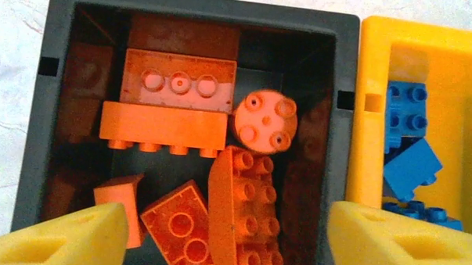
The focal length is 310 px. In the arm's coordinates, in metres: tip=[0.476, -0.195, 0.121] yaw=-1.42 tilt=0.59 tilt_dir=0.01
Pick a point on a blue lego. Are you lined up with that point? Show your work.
Blue lego: at (414, 168)
Where the gripper would land: (214, 188)
Error right in the picture ≈ 0.105 m
Error up in the picture ≈ 0.008 m
Picture right, in the arm's axes = (cos(yaw), sin(yaw)) = (cos(-1.42), sin(-1.42)) = (0.150, -0.989)
Picture up, in the arm's axes = (-sin(yaw), cos(yaw)) = (0.989, 0.150)
Move = error right · picture right + error up · picture up = 0.105 · (0.150, -0.989) + 0.008 · (0.989, 0.150) = (0.024, -0.103) m
Target = tip + move = (0.476, -0.195) + (0.024, -0.103) = (0.500, -0.298) m
Distance to move = √(0.024² + (-0.103)²) = 0.106 m
Lined up (within 0.02 m)? 0.106 ≥ 0.02, so no
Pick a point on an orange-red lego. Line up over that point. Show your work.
Orange-red lego: at (243, 226)
Where the gripper would land: (214, 188)
Error right in the picture ≈ 0.013 m
Error up in the picture ≈ -0.016 m
Picture right, in the arm's axes = (cos(yaw), sin(yaw)) = (cos(-1.42), sin(-1.42)) = (0.150, -0.989)
Picture up, in the arm's axes = (-sin(yaw), cos(yaw)) = (0.989, 0.150)
Move = error right · picture right + error up · picture up = 0.013 · (0.150, -0.989) + (-0.016) · (0.989, 0.150) = (-0.014, -0.015) m
Target = tip + move = (0.476, -0.195) + (-0.014, -0.015) = (0.462, -0.210) m
Distance to move = √((-0.014)² + (-0.015)²) = 0.021 m
Lined up before the move (within 0.02 m)? 0.021 ≥ 0.02, so no
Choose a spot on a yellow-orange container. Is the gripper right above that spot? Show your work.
Yellow-orange container: at (407, 51)
Where the gripper would land: (214, 188)
Error right in the picture ≈ 0.077 m
Error up in the picture ≈ 0.059 m
Picture right, in the arm's axes = (cos(yaw), sin(yaw)) = (cos(-1.42), sin(-1.42)) = (0.150, -0.989)
Picture up, in the arm's axes = (-sin(yaw), cos(yaw)) = (0.989, 0.150)
Move = error right · picture right + error up · picture up = 0.077 · (0.150, -0.989) + 0.059 · (0.989, 0.150) = (0.070, -0.067) m
Target = tip + move = (0.476, -0.195) + (0.070, -0.067) = (0.546, -0.262) m
Distance to move = √(0.070² + (-0.067)²) = 0.097 m
Lined up (within 0.02 m)? 0.097 ≥ 0.02, so no
